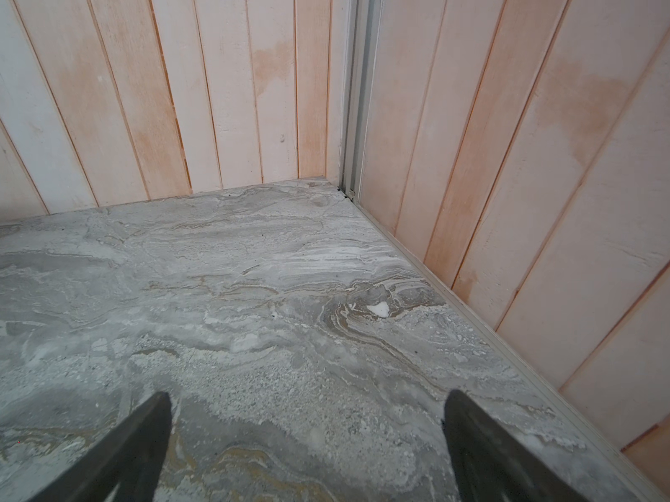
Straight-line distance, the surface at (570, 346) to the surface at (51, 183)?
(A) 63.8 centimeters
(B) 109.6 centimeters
A

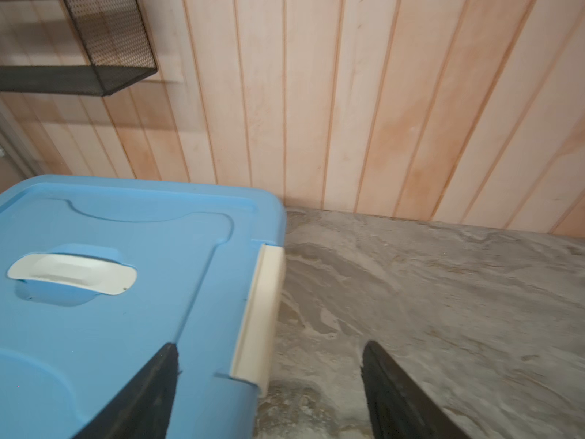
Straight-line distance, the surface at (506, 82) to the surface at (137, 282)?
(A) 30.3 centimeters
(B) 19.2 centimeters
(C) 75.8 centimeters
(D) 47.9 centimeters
D

